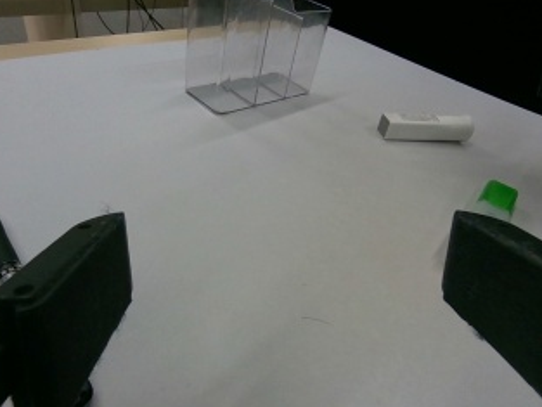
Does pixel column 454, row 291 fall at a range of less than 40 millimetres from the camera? no
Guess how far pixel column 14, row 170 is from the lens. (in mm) 236 millimetres
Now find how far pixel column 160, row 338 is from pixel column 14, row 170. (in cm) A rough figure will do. 16 centimetres
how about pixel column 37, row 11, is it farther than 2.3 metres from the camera no
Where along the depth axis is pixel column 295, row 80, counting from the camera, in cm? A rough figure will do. 39 centimetres
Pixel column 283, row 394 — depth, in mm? 161 millimetres
